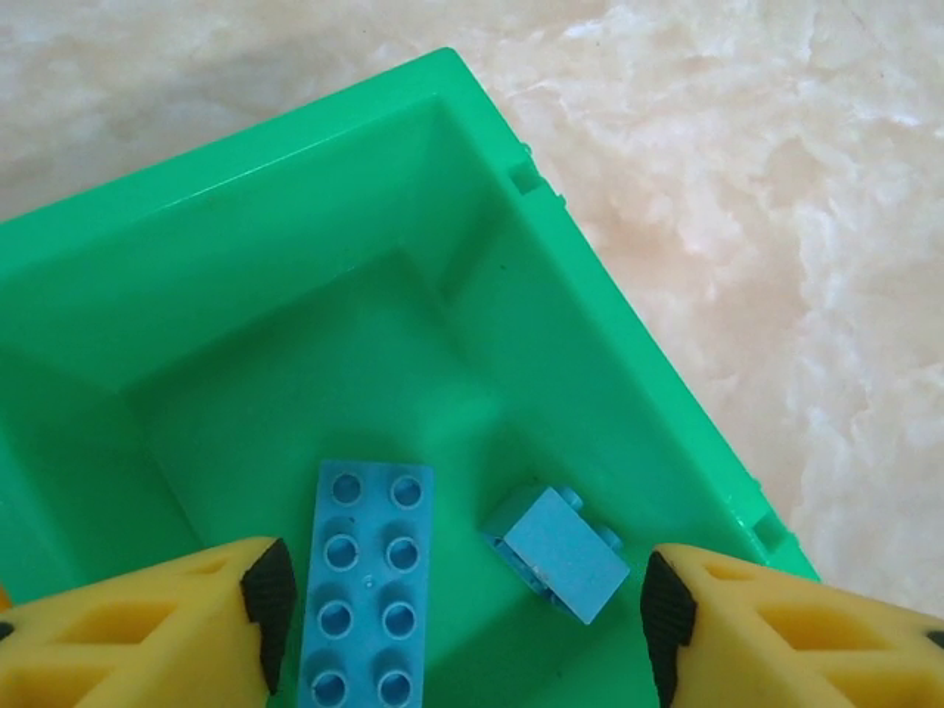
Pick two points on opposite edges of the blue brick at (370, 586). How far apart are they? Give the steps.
Actual size ≈ 3.0 cm
Edges: (309, 583), (426, 590)
Size in the image = √((426 - 309)² + (590 - 583)²) = 117 px
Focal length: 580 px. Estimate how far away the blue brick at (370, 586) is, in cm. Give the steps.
Distance from the camera = focal length × actual size / size in the image = 580 × 3.0 / 117 = 14.9 cm
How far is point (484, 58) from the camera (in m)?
0.222
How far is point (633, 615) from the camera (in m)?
0.178
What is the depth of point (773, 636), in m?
0.062
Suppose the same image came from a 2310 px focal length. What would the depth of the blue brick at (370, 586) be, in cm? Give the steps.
Distance from the camera = focal length × actual size / size in the image = 2310 × 3.0 / 117 = 59.2 cm
